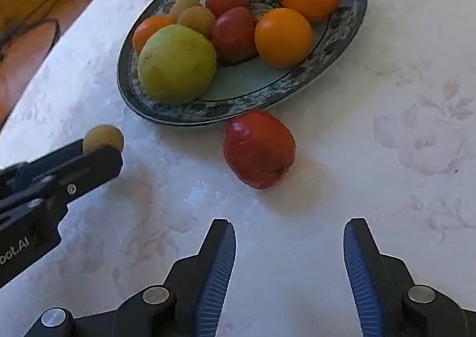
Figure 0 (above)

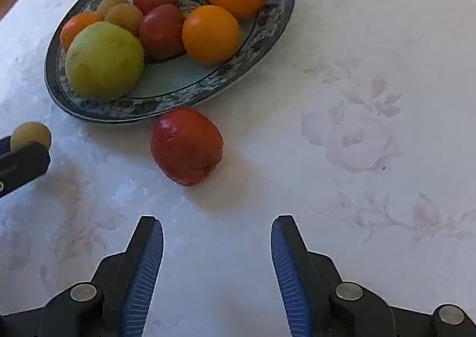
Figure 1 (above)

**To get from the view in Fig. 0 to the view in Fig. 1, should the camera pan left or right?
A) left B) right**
B) right

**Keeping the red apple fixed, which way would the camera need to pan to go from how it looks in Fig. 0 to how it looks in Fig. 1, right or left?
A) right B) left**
A) right

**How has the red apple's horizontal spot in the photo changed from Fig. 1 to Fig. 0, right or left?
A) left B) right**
B) right

